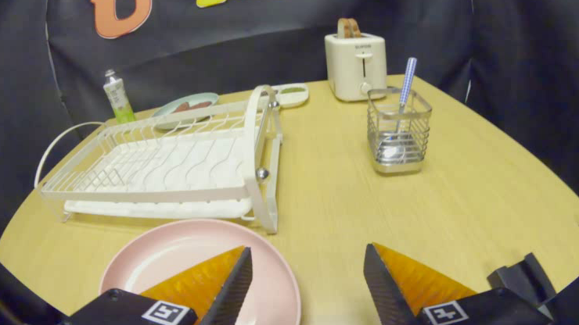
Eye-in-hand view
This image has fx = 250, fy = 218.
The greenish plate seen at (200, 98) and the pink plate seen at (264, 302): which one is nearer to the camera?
the pink plate
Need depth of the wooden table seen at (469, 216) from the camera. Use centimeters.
roughly 23.0 cm
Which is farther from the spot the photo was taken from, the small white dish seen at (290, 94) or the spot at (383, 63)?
the small white dish seen at (290, 94)
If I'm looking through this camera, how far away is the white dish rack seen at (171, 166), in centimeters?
roughly 38.5 cm
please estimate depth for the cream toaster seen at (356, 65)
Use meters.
roughly 0.487 m
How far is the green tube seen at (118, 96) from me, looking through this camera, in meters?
roughly 0.546 m
